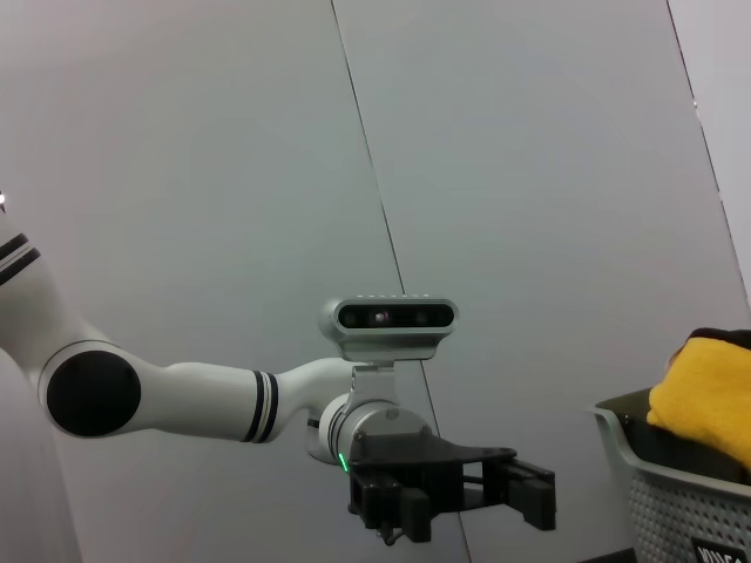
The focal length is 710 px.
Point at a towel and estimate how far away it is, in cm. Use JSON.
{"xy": [699, 404], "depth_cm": 50.6}
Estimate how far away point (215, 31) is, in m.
0.805
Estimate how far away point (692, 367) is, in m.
0.521
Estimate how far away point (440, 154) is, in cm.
83.1
